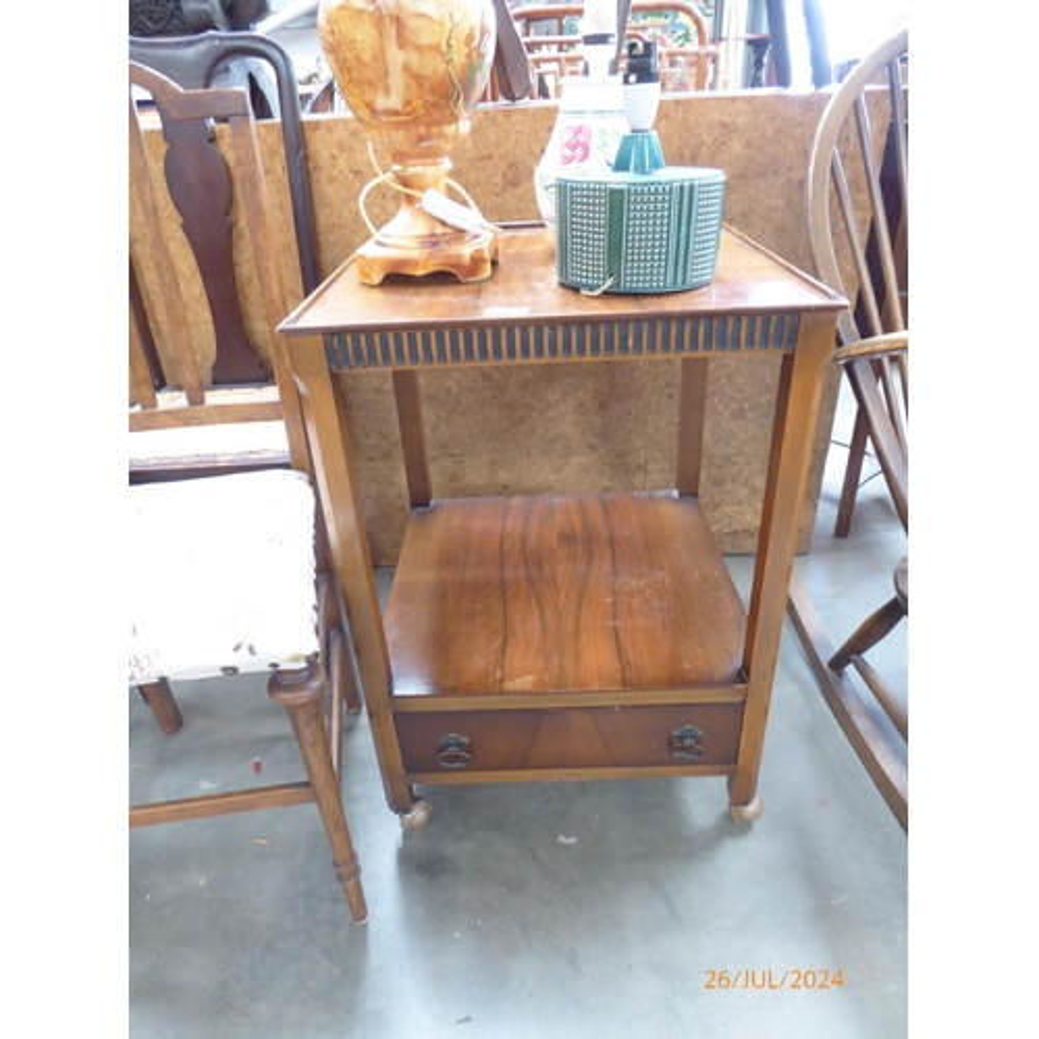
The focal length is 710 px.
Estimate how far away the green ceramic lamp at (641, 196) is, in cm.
65.9
